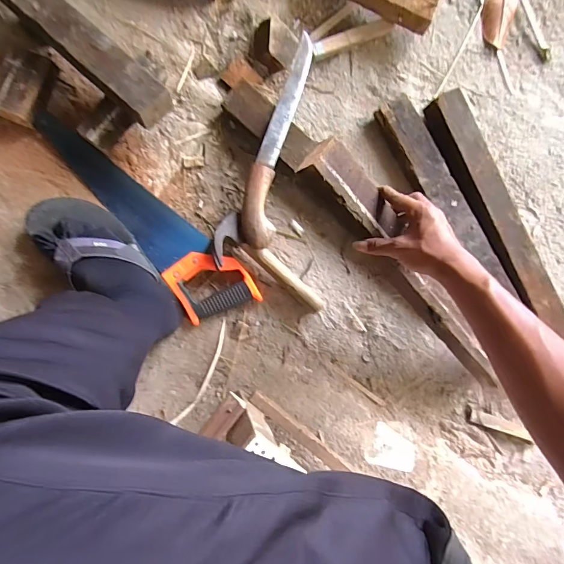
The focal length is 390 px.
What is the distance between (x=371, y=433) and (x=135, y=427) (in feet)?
1.631

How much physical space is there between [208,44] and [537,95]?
63.7 cm

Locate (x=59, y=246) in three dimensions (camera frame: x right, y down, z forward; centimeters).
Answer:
(-32.1, -5.1, 56.6)

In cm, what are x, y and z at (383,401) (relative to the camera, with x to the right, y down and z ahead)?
(18.0, 21.2, 69.2)

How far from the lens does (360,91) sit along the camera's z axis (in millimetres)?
731

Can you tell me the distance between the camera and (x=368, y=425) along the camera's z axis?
0.680 meters

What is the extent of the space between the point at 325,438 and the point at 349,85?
636mm

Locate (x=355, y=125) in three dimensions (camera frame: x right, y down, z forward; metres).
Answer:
(0.134, -0.288, 0.721)

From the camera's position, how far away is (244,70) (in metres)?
0.676

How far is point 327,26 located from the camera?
72.8cm

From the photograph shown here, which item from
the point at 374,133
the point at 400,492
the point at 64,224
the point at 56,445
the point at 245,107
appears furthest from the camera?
the point at 374,133

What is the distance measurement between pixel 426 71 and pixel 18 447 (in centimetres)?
83.7

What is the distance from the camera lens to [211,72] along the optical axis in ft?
2.224

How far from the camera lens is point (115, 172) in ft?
2.089

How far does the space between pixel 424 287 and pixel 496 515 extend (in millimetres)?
449

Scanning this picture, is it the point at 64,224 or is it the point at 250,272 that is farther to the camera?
the point at 250,272

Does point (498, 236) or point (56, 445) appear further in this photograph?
point (498, 236)

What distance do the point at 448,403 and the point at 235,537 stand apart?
1.941 feet

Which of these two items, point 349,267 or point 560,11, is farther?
point 560,11

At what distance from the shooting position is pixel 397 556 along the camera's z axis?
0.295m

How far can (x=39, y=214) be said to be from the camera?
1.913ft

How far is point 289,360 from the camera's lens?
2.230 ft

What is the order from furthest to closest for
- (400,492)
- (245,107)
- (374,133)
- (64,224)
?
(374,133) > (245,107) > (64,224) > (400,492)
